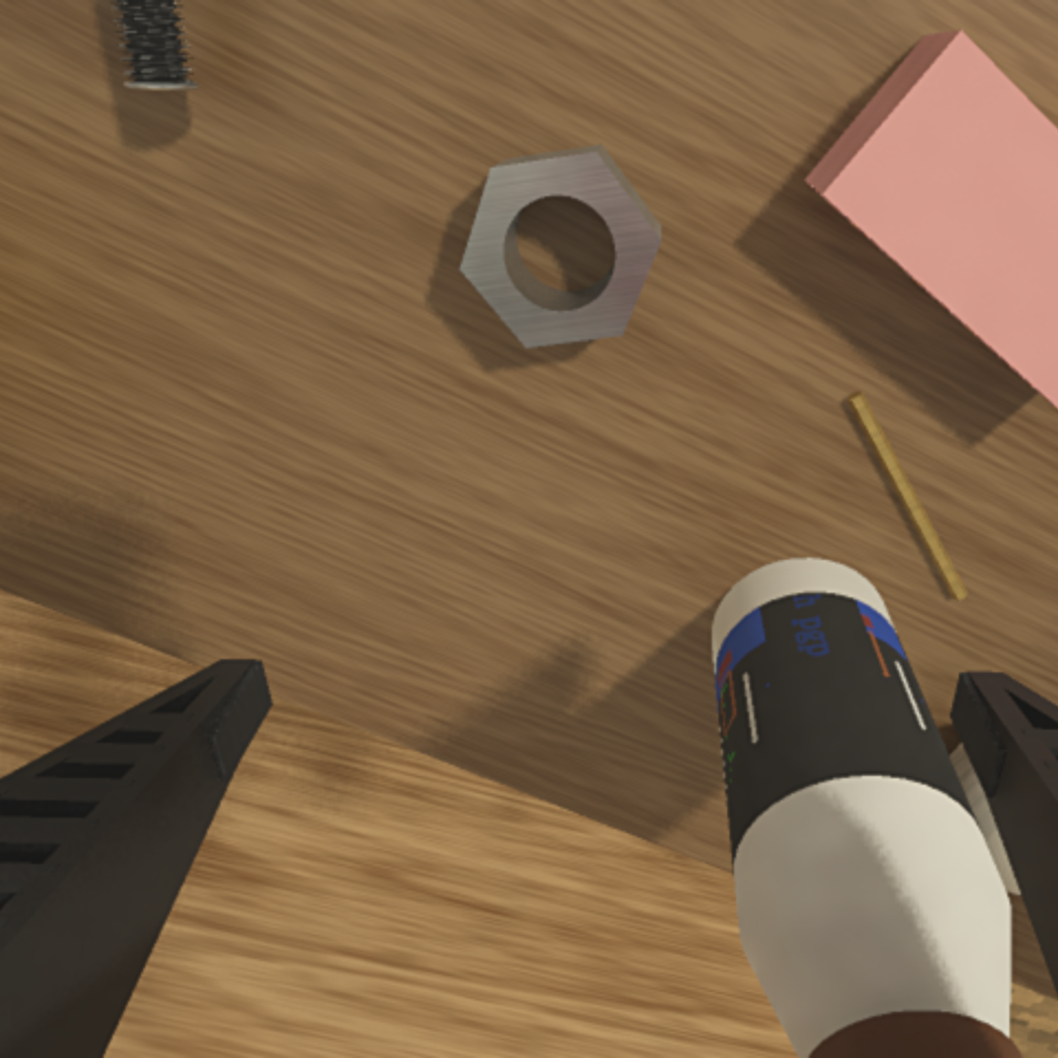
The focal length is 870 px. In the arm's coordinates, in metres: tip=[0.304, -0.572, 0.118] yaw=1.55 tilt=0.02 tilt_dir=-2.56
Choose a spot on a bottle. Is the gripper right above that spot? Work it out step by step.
Bottle: at (851, 829)
Where the gripper would land: (628, 429)
Error right in the picture ≈ 0.036 m
Error up in the picture ≈ -0.032 m
Picture right, in the arm's axes = (cos(yaw), sin(yaw)) = (cos(1.55), sin(1.55)) = (0.021, 1.000)
Picture up, in the arm's axes = (-sin(yaw), cos(yaw)) = (-1.000, 0.021)
Move = error right × picture right + error up × picture up = 0.036 × (0.021, 1.000) + (-0.032) × (-1.000, 0.021) = (0.033, 0.035) m
Target = tip + move = (0.304, -0.572) + (0.033, 0.035) = (0.337, -0.537) m
Distance to move = √(0.033² + 0.035²) = 0.048 m
Lined up (within 0.02 m)? 0.048 ≥ 0.02, so no
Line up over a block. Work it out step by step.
Block: at (1010, 228)
Where the gripper would land: (628, 429)
Error right in the picture ≈ 0.065 m
Error up in the picture ≈ 0.045 m
Picture right, in the arm's axes = (cos(yaw), sin(yaw)) = (cos(1.55), sin(1.55)) = (0.021, 1.000)
Picture up, in the arm's axes = (-sin(yaw), cos(yaw)) = (-1.000, 0.021)
Move = error right × picture right + error up × picture up = 0.065 × (0.021, 1.000) + 0.045 × (-1.000, 0.021) = (-0.044, 0.066) m
Target = tip + move = (0.304, -0.572) + (-0.044, 0.066) = (0.260, -0.506) m
Distance to move = √((-0.044)² + 0.066²) = 0.079 m
Lined up before the move (within 0.02 m)? 0.079 ≥ 0.02, so no
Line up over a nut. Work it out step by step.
Nut: at (519, 285)
Where the gripper would land: (628, 429)
Error right in the picture ≈ -0.021 m
Error up in the picture ≈ 0.034 m
Picture right, in the arm's axes = (cos(yaw), sin(yaw)) = (cos(1.55), sin(1.55)) = (0.021, 1.000)
Picture up, in the arm's axes = (-sin(yaw), cos(yaw)) = (-1.000, 0.021)
Move = error right × picture right + error up × picture up = -0.021 × (0.021, 1.000) + 0.034 × (-1.000, 0.021) = (-0.034, -0.020) m
Target = tip + move = (0.304, -0.572) + (-0.034, -0.020) = (0.270, -0.592) m
Distance to move = √((-0.034)² + (-0.020)²) = 0.039 m
Lined up before the move (within 0.02 m)? 0.039 ≥ 0.02, so no
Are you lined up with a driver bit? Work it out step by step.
Driver bit: at (907, 494)
Where the gripper would land: (628, 429)
Error right in the picture ≈ 0.061 m
Error up in the picture ≈ -0.014 m
Picture right, in the arm's axes = (cos(yaw), sin(yaw)) = (cos(1.55), sin(1.55)) = (0.021, 1.000)
Picture up, in the arm's axes = (-sin(yaw), cos(yaw)) = (-1.000, 0.021)
Move = error right × picture right + error up × picture up = 0.061 × (0.021, 1.000) + (-0.014) × (-1.000, 0.021) = (0.015, 0.061) m
Target = tip + move = (0.304, -0.572) + (0.015, 0.061) = (0.319, -0.511) m
Distance to move = √(0.015² + 0.061²) = 0.063 m
Lined up (within 0.02 m)? 0.063 ≥ 0.02, so no
